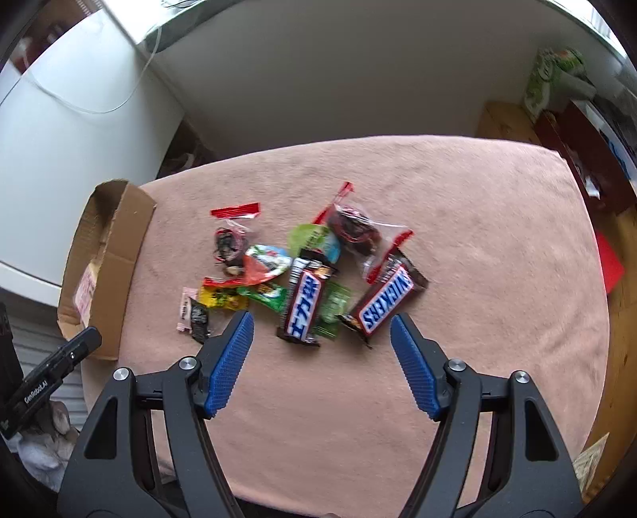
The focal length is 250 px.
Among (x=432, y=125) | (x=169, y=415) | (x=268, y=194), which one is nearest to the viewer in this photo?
(x=169, y=415)

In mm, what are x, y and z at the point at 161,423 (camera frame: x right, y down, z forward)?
(-192, 209, 197)

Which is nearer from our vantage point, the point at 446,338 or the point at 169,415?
the point at 169,415

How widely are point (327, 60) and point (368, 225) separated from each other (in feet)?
1.827

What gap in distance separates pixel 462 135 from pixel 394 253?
0.790 meters

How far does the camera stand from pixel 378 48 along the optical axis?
44.0 cm

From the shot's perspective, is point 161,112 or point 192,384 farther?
point 161,112

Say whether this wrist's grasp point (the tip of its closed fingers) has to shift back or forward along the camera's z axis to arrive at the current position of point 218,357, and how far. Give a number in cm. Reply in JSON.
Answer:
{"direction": "back", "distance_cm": 5.2}

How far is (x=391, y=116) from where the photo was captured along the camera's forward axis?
668 mm

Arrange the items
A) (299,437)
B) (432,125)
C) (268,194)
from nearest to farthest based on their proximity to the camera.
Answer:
(299,437) < (268,194) < (432,125)

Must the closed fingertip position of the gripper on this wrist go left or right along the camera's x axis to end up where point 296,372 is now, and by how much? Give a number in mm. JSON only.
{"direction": "left", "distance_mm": 22}

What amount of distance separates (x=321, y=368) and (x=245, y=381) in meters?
0.076

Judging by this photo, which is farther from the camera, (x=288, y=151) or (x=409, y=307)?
(x=288, y=151)

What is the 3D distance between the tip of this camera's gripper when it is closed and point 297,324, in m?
0.066

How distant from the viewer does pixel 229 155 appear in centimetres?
87.3

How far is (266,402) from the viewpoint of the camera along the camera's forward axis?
190 millimetres

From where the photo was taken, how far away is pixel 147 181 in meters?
0.519

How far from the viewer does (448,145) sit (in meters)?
0.227

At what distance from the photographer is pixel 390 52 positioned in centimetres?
44.7

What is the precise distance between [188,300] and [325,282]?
15.6 cm

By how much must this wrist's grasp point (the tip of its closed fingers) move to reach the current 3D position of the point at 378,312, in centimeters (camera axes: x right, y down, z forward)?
(4.3, 0.9, 4.9)

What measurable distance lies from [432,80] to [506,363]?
69.5cm

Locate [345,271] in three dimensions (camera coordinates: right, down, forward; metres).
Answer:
(0.023, 0.017, 0.213)

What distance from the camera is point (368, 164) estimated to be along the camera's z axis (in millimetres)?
240

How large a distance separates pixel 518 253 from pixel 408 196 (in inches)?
4.89

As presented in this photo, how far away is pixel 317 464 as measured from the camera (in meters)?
0.159

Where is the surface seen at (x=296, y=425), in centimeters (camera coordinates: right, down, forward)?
(-2.0, 15.2, 17.7)
